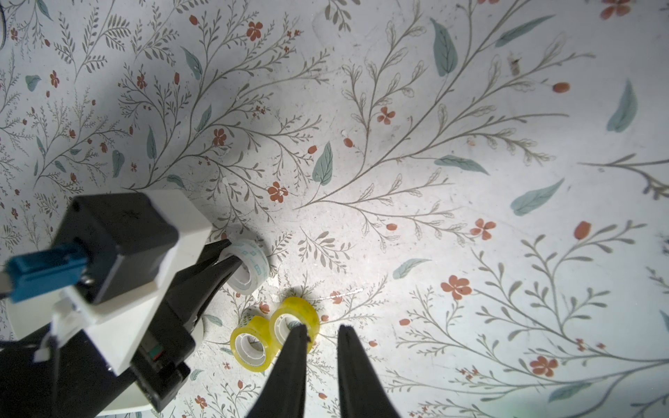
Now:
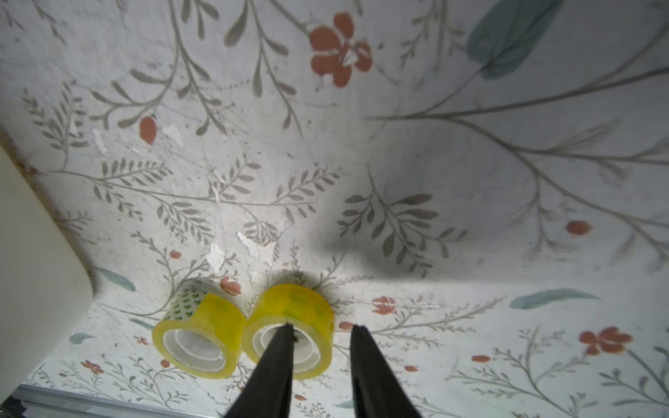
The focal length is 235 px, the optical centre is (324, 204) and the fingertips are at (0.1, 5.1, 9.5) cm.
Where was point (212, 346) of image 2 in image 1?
[260, 346]
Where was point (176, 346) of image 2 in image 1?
[242, 352]
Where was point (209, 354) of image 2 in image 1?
[258, 354]
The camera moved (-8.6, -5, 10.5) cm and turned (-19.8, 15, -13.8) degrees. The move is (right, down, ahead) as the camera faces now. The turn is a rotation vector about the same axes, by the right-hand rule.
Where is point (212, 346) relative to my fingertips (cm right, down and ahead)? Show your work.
In image 1: (260, 346)
Lens distortion: small
Corrected for the turn = (260, 346) rotated by (19.8, -15, 13.8) degrees = (177, 236)
Shift in y = 236 - 346 = -110 px
Pixels from centre = 236 - 204 = 32 px
Depth = (focal length · move down - pixels from centre · move ahead) / shift = (235 · (-5) - 32 · 10.5) / (-110) = (-1175 - 336) / (-110) = -1511 / (-110) = 13.7 cm
Right of the camera ≈ -6.6 cm
Down from the camera ≈ 7.7 cm
From the fingertips = (right, down, depth) - fingertips = (-6.6, 7.7, 13.7) - (0.1, 5.1, 9.5) = (-6.7, 2.6, 4.2) cm
Would the fingertips close on that exact spot? no
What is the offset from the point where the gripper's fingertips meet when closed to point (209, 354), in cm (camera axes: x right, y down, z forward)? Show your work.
In image 1: (258, 354)
Lens distortion: small
Corrected for the turn = (258, 354) rotated by (19.8, -15, 13.8) degrees = (174, 243)
Shift in y = 243 - 354 = -111 px
Pixels from centre = 243 - 204 = 39 px
Depth = (focal length · move down - pixels from centre · move ahead) / shift = (235 · (-5) - 39 · 10.5) / (-111) = (-1175 - 409.5) / (-111) = -1584.5 / (-111) = 14.3 cm
Right of the camera ≈ -7.1 cm
Down from the camera ≈ 8.5 cm
From the fingertips = (right, down, depth) - fingertips = (-7.1, 8.5, 14.3) - (0.1, 5.1, 9.5) = (-7.2, 3.4, 4.8) cm
Would the fingertips close on that exact spot? no
